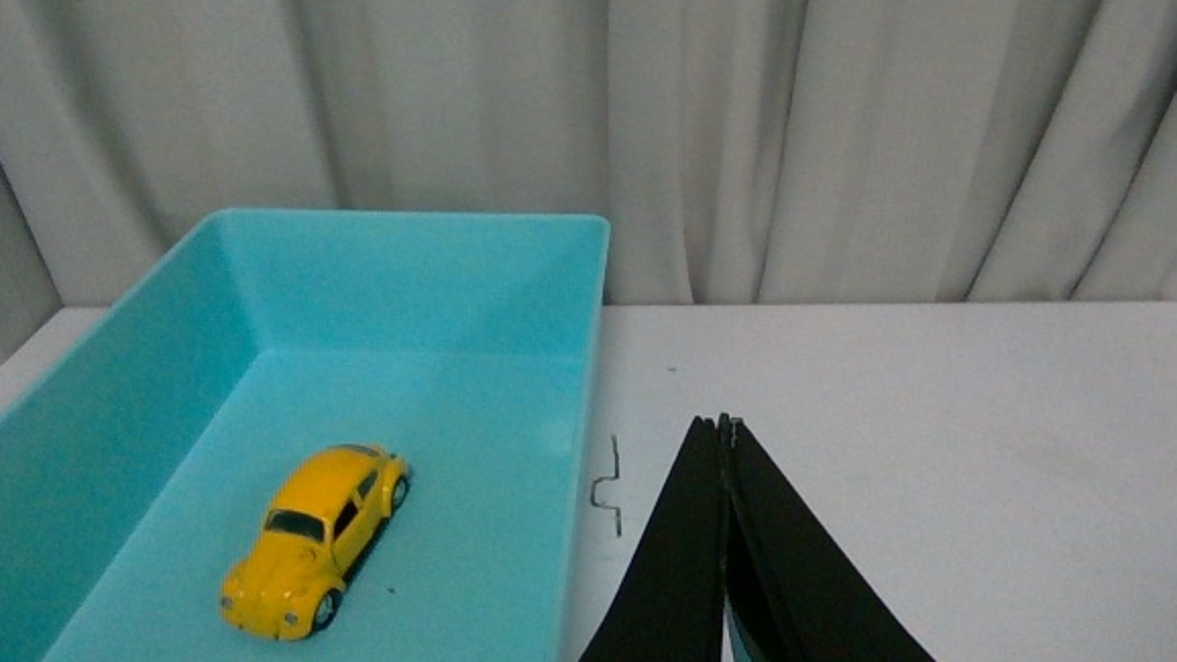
Query: How wide is the toy at [284, 591], for grasping purposes?
Result: around 4.7 centimeters
Query: Camera-to-teal bin at [147, 463] range?
Result: around 41.9 centimeters
